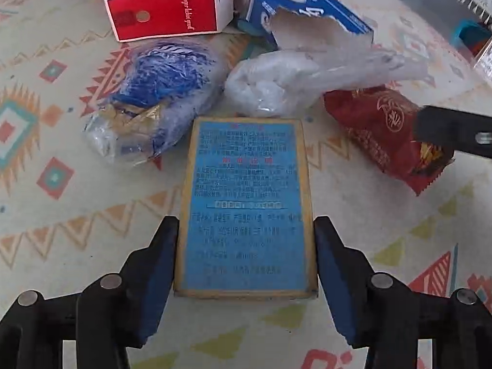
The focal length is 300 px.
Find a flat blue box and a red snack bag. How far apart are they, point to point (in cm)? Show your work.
Flat blue box: at (245, 193), depth ~ 12.1 cm
Red snack bag: at (385, 135), depth ~ 14.4 cm
Difference across the image ~ 7.8 cm
Depth difference = 14.4 - 12.1 = 2.3 cm
Distance = sqrt(difference across the image**2 + depth difference**2) = sqrt(7.8**2 + 2.3**2) = 8.1 cm
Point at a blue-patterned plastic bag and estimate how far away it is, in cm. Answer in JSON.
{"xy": [163, 86], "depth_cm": 13.7}
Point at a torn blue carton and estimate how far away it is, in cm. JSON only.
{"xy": [298, 9], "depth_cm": 16.0}
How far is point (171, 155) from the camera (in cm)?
15.1
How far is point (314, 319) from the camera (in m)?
0.113
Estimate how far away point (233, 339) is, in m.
0.104
